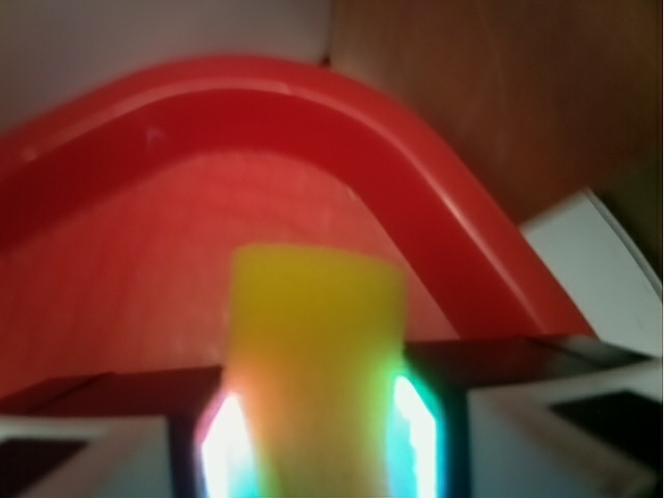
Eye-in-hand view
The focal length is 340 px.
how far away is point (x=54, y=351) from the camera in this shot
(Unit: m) In this image, the depth of point (x=54, y=351) is roughly 0.083 m.
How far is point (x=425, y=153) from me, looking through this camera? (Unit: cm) The range from the camera to point (x=425, y=153) is 7.8 cm.
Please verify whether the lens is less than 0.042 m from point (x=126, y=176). no
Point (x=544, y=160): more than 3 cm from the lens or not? yes
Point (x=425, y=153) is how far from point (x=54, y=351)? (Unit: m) The Euclidean distance from point (x=54, y=351) to point (x=425, y=153) measures 0.105 m.
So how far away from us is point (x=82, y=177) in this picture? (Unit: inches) Relative to the camera, point (x=82, y=177) sits at a depth of 3.5 in.
